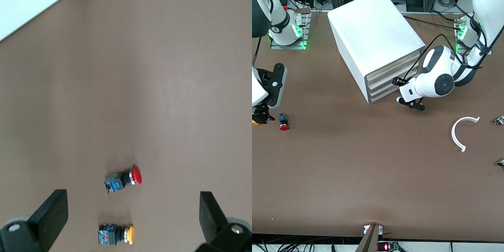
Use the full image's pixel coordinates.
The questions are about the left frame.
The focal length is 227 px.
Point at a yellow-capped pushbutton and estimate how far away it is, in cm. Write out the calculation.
Pixel: (115, 234)
Edge pixels: (98, 234), (133, 234)
Apparent span = 133 - 98 = 35 px
Physical span ≈ 8.3 cm
Depth = focal length × physical span / apparent span = 227 × 8.3 / 35 = 53.8 cm
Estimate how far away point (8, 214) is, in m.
0.553
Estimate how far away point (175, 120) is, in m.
0.507
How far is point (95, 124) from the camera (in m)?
0.515
